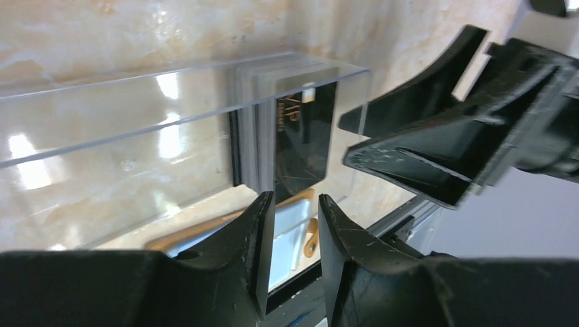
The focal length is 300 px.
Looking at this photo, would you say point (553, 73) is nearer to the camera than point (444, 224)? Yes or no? Yes
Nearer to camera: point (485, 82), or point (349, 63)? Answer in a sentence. Of point (485, 82) and point (349, 63), the camera is closer to point (485, 82).
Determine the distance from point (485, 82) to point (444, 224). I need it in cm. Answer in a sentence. Between point (485, 82) and point (444, 224), the distance is 66.8 cm.
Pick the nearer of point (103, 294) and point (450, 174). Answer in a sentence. Looking at point (103, 294) and point (450, 174), the camera sits closer to point (103, 294).
